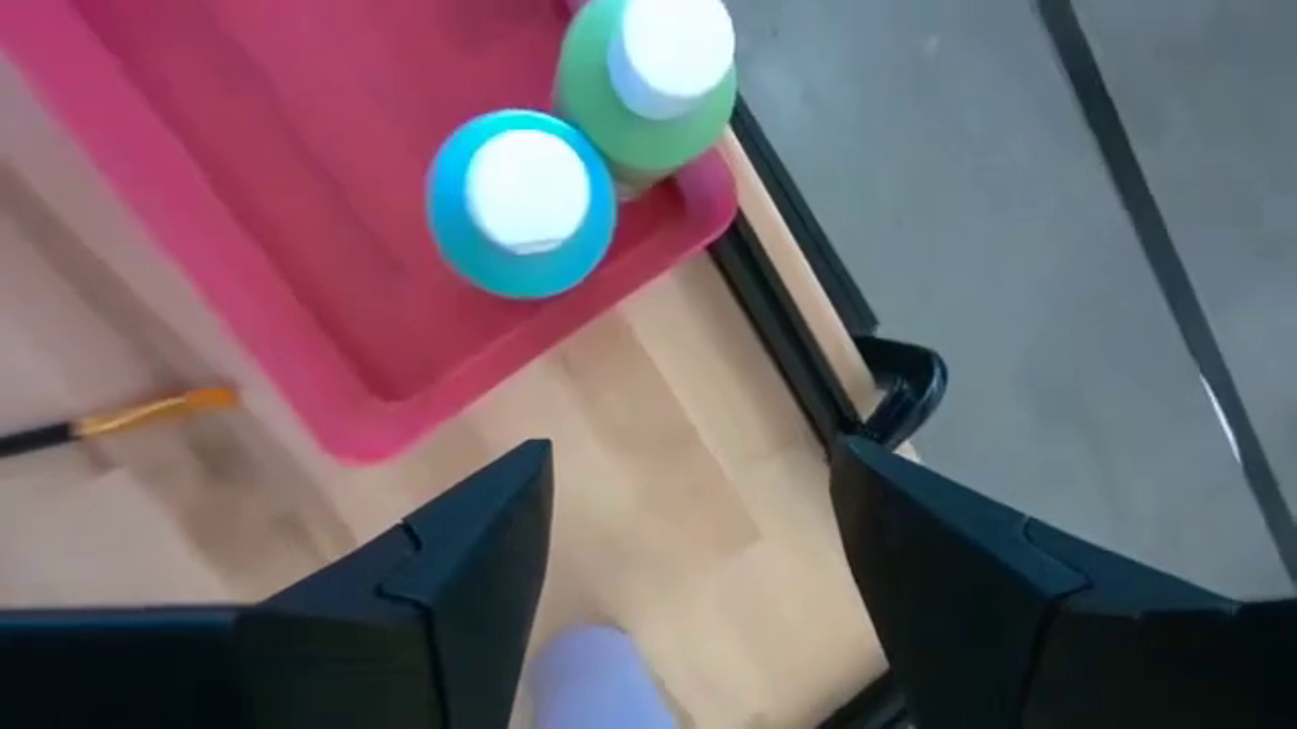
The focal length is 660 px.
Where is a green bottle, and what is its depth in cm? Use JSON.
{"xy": [645, 90], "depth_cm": 15.8}
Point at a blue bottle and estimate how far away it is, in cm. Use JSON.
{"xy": [519, 199], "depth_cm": 14.9}
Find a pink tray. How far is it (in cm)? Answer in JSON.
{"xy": [264, 112], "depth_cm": 28.1}
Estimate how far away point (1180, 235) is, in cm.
142.6
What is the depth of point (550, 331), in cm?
25.6
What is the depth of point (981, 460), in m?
1.361
